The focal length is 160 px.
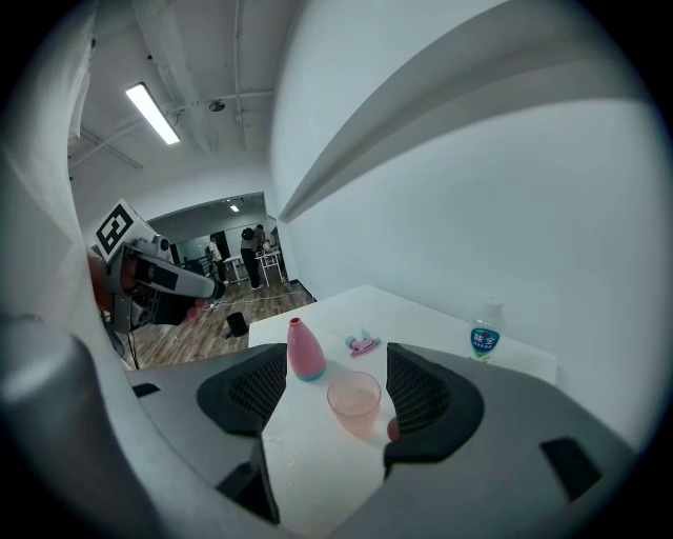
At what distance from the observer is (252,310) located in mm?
2604

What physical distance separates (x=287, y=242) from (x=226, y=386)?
11.988 feet

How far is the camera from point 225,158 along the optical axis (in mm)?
2604

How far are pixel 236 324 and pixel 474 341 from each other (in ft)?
7.564

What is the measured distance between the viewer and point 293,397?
0.962 ft

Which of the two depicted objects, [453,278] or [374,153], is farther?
[374,153]

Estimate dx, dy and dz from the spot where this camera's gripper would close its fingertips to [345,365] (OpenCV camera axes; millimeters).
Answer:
(37, 192, 258)

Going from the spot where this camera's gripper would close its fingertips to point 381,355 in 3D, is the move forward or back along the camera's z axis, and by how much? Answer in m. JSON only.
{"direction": "forward", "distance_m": 0.268}

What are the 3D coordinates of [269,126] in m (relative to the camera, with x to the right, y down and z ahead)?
(-1.055, -2.338, 2.006)

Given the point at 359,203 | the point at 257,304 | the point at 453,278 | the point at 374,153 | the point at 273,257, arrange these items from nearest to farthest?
the point at 453,278
the point at 374,153
the point at 359,203
the point at 257,304
the point at 273,257

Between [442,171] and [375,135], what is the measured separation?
368mm

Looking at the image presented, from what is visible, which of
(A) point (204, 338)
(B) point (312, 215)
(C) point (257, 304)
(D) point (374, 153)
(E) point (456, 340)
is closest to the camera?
(E) point (456, 340)

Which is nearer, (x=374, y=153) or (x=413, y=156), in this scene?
(x=413, y=156)

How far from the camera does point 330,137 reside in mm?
602

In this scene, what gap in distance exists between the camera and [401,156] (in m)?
0.498

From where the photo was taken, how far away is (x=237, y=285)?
4101mm

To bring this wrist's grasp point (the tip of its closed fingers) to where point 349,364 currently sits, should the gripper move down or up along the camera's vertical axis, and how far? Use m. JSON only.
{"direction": "down", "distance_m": 0.190}

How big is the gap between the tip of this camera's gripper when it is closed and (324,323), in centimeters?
48.6

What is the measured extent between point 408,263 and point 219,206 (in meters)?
5.628

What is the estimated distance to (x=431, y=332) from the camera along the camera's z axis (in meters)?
0.408

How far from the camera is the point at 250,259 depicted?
349.1 cm

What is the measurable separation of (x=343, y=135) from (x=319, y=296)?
186.0 cm

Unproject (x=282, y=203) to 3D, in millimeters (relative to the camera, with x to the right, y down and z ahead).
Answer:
(-783, -989, 2268)

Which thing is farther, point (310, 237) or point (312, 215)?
point (310, 237)

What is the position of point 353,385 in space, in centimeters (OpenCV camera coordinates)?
(3.1, 18.3, 21.5)

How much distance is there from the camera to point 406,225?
57.7cm

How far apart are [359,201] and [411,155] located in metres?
0.389
